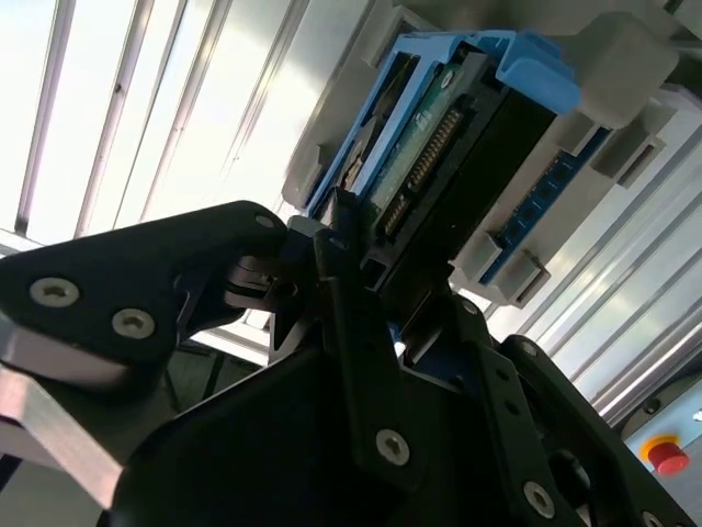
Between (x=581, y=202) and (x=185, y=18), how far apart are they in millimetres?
294

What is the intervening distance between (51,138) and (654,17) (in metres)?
0.394

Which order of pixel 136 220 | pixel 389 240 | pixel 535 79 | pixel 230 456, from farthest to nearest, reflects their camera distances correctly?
1. pixel 136 220
2. pixel 389 240
3. pixel 535 79
4. pixel 230 456

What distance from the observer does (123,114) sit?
286 millimetres

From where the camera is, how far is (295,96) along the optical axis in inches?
11.12

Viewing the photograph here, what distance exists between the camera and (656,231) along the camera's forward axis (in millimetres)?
338

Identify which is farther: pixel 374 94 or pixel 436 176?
pixel 374 94

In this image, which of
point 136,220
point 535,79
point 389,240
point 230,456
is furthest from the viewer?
point 136,220

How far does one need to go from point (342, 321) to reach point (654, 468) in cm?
47.7

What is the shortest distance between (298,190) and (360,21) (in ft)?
0.366

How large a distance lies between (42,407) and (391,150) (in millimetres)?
124

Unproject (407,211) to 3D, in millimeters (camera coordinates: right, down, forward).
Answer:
(16, -14, 118)

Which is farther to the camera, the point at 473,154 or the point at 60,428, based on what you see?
the point at 473,154

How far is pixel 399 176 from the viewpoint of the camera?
130 mm

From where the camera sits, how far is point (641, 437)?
39.7 cm

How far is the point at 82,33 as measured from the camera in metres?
0.261

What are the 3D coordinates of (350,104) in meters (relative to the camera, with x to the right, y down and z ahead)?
(0.001, -0.102, 0.282)

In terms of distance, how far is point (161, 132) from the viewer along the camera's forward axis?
0.958ft

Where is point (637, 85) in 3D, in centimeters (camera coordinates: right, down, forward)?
(9.8, -6.0, 14.6)

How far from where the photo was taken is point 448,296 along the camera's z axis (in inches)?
4.88

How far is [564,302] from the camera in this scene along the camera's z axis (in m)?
0.369

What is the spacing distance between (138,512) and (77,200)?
32.2 cm
